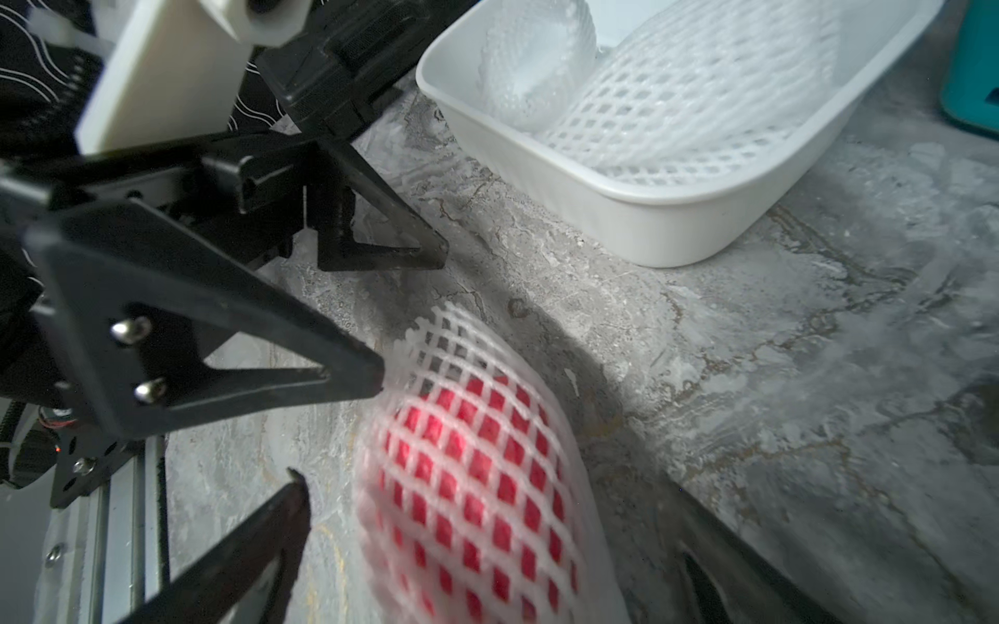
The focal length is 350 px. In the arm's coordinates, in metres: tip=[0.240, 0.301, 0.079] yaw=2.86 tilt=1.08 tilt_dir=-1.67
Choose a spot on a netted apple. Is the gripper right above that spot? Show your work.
Netted apple: pixel (475, 475)
Going straight down, the gripper lands at: (488, 505)
Gap right in the image ≈ -0.004 m
Gap up in the image ≈ 0.008 m
Image right, in the arm's axes = (cos(yaw), sin(yaw)) = (cos(2.86), sin(2.86)) = (-0.961, 0.278)
Image up, in the arm's axes = (-sin(yaw), cos(yaw)) = (-0.278, -0.961)
Move = gap right × image right + gap up × image up = -0.004 × (-0.961, 0.278) + 0.008 × (-0.278, -0.961) = (0.002, -0.009) m
Target = tip + move = (0.240, 0.301) + (0.002, -0.009) = (0.242, 0.292) m
Distance to move = √(0.002² + (-0.009)²) = 0.009 m
Lined up (within 0.02 m)? 0.009 < 0.02, so yes
